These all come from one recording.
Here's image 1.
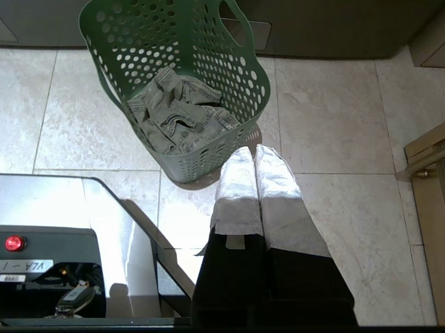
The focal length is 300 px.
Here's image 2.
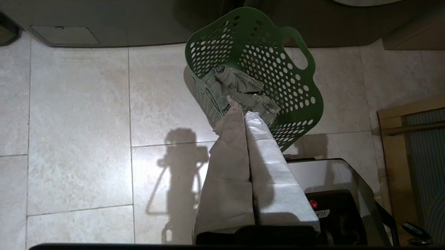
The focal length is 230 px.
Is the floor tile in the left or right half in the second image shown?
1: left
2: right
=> 1
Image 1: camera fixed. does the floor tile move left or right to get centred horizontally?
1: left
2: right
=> 1
